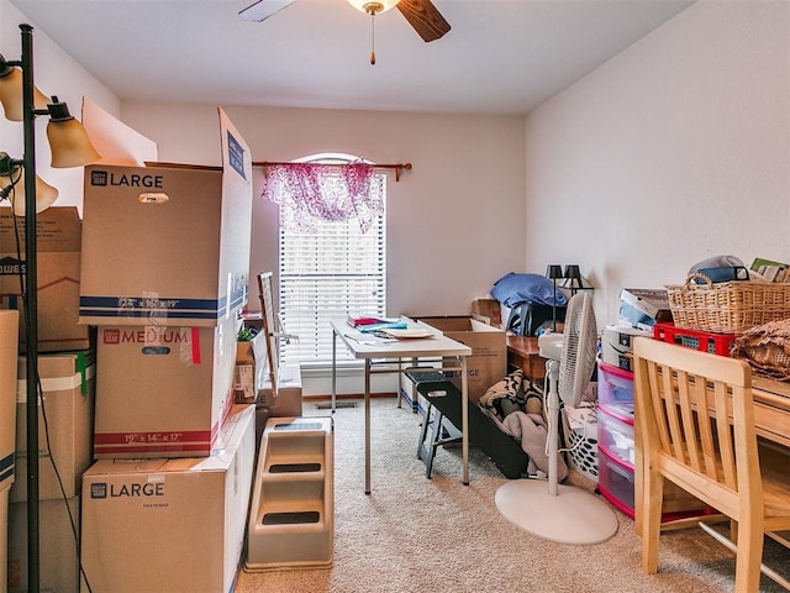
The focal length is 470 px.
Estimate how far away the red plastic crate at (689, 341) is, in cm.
187.6
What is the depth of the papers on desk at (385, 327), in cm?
328.9
